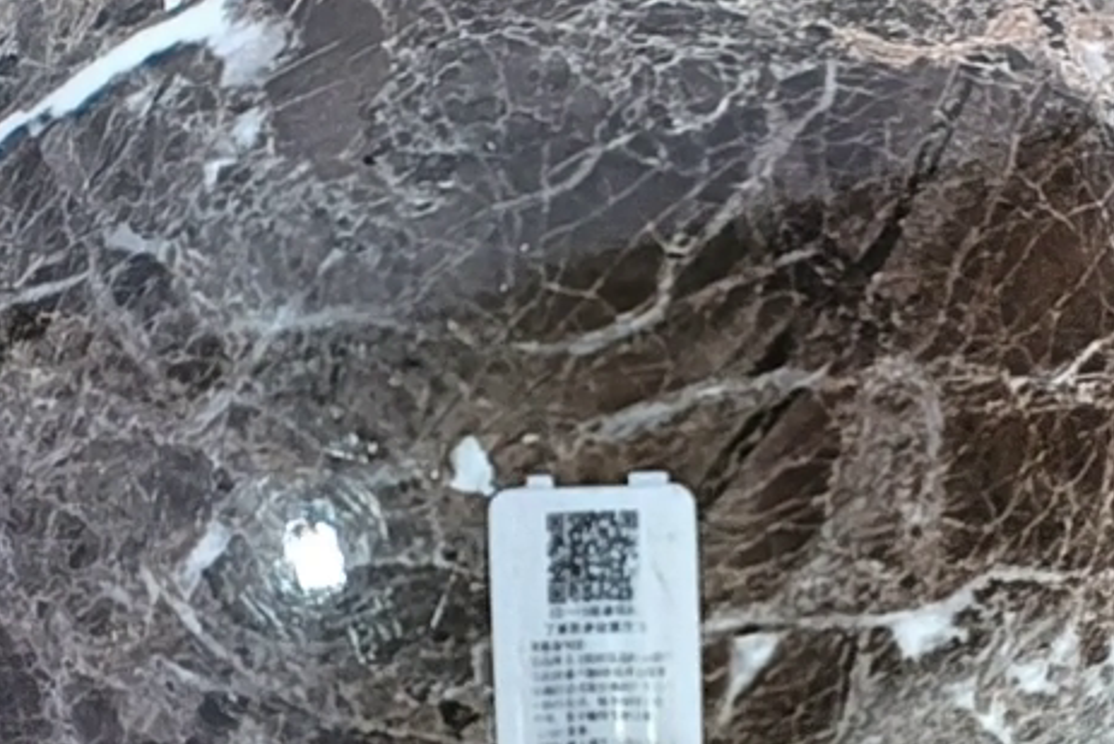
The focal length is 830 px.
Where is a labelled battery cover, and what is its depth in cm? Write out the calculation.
Pixel: (595, 562)
Endpoints: (495, 708), (697, 700)
Span in the image = √((697 − 495)² + (708 − 700)²) = 202 px
Physical span ≈ 2.4 cm
Depth = focal length × physical span ÷ span in the image = 830 × 2.4 ÷ 202 = 9.9 cm
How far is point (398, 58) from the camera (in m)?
0.101
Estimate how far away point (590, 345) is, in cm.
9.8
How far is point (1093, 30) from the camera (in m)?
0.100
